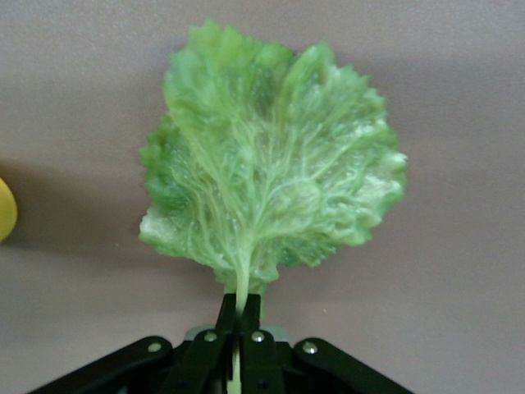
Looking through the camera, the lettuce leaf is about 129 mm away.
From the image, the width of the lettuce leaf is estimated at 105 mm.
